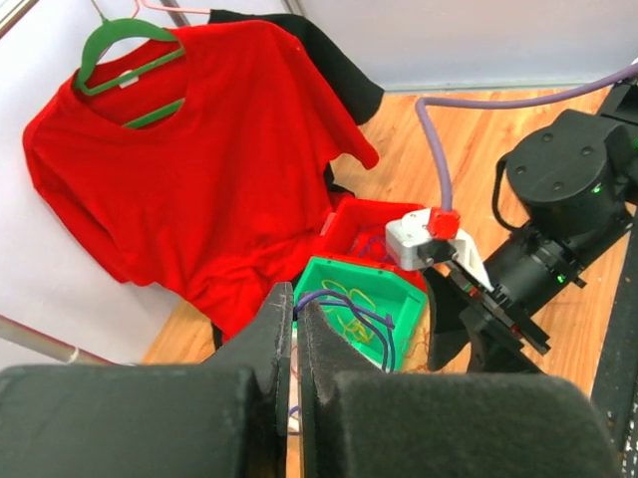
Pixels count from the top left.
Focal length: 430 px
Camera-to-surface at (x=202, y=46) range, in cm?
55.7 cm.

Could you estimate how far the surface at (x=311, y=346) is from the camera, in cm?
9.1 cm.

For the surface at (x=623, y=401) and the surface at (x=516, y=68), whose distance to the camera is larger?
The surface at (x=516, y=68).

